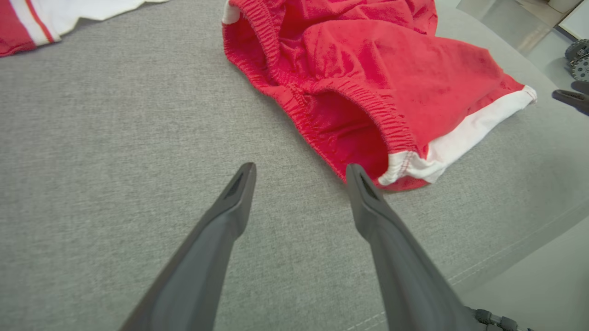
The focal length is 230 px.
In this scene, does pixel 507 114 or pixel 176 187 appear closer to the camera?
pixel 176 187

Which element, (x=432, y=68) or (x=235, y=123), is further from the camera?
(x=432, y=68)

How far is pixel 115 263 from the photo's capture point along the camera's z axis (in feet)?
0.362

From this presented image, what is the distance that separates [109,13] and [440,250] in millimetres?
332

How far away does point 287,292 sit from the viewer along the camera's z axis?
0.127 metres

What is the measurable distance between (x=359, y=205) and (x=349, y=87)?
8.7 cm

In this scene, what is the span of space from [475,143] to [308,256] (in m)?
0.197

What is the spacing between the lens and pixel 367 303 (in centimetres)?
13.7

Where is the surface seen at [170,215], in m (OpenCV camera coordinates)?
(-0.070, 0.033, 0.126)

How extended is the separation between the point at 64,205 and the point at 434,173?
0.755ft

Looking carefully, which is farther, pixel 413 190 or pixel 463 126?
pixel 463 126

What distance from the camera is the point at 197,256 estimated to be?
0.212 feet

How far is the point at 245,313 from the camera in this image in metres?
0.118

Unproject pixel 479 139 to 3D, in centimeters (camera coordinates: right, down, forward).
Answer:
(18.4, -1.8, 21.8)

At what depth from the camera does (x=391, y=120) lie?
126 millimetres

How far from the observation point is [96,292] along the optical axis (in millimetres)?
104

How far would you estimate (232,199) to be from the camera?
8.2cm

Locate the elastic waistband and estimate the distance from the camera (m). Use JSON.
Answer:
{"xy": [359, 98], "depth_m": 0.135}
